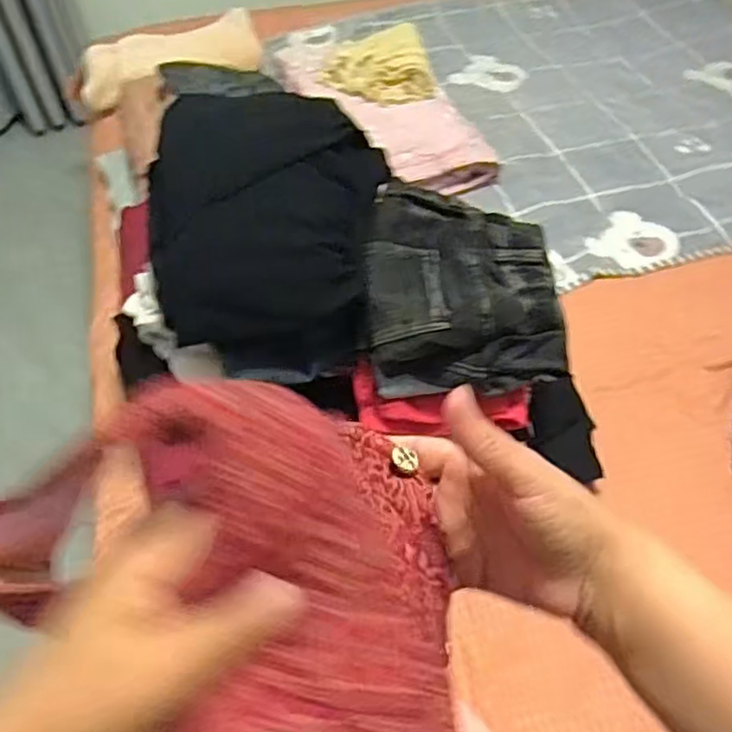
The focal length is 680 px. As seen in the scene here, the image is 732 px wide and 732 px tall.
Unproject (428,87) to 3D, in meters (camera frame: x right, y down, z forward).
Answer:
(0.122, -0.539, 1.318)

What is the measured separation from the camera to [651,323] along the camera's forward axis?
111.7cm

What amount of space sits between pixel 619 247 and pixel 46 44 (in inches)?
74.43

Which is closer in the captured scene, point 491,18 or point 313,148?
point 313,148

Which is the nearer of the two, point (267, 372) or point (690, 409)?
point (267, 372)

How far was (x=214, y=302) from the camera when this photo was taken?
768 mm

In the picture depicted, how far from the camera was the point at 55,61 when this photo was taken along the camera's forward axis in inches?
84.89

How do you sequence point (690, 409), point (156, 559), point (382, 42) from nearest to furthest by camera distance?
1. point (156, 559)
2. point (690, 409)
3. point (382, 42)

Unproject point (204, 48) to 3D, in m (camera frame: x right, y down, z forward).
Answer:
(-0.344, -0.676, 1.448)

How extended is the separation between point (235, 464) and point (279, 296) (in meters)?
0.528

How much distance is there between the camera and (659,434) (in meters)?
1.002

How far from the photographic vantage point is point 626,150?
142.4 cm

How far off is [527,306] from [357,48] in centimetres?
87.7

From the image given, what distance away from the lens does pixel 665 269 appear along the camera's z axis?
3.889 feet

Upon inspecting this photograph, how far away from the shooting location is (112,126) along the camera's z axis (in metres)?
1.414

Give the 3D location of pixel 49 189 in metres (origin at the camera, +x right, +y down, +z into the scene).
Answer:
(-1.040, -0.579, 2.234)

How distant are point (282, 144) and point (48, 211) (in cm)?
175.4

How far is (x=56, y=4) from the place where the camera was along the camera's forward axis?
206.2 centimetres

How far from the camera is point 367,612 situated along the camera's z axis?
289 mm

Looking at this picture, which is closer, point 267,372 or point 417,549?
point 417,549

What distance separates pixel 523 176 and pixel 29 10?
1.645 meters

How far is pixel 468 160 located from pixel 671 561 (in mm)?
1082

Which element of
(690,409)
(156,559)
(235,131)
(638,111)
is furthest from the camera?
(638,111)
